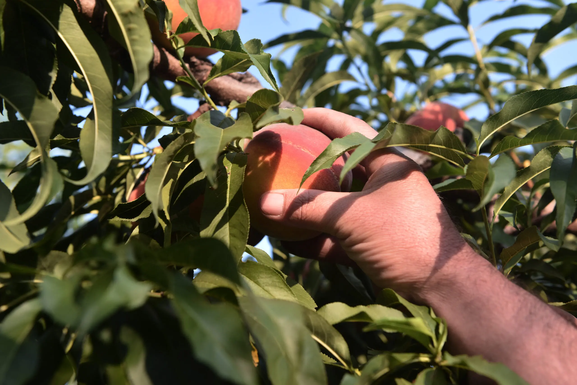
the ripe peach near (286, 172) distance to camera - 38.5 cm
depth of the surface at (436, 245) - 34.5 cm
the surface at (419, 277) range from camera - 34.4 cm
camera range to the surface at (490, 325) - 32.6 cm
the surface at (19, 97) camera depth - 30.0 cm
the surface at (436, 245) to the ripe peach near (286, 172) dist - 10.5 cm
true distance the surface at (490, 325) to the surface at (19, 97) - 27.4 cm
